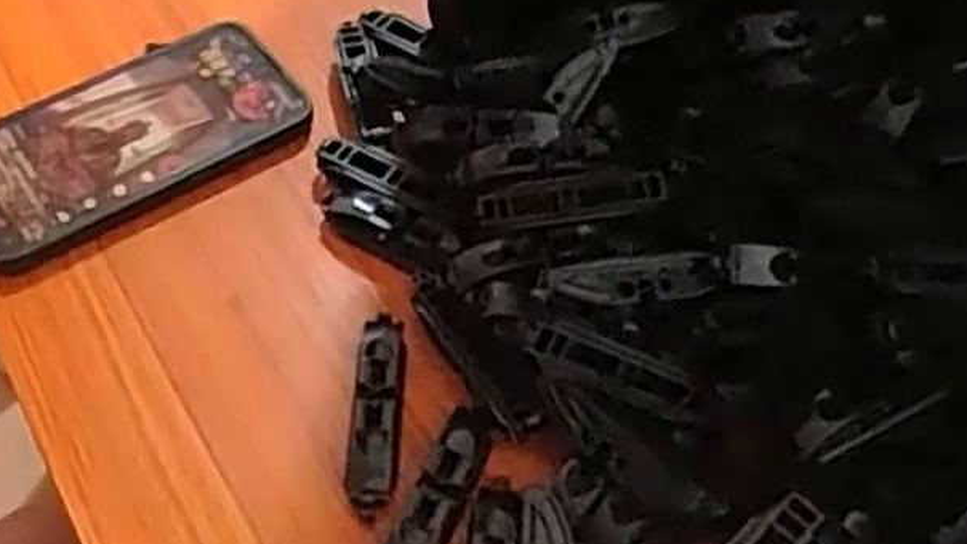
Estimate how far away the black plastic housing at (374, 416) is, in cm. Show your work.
Edge pixels: (383, 314), (366, 520)
Actual span ≈ 7.7 cm
Span in pixels = sqrt((383 - 366)^2 + (520 - 314)^2) = 207 px
Focal length ≈ 1150 px
Depth = focal length * actual span / span in pixels = 1150 * 7.7 / 207 = 42.8 cm
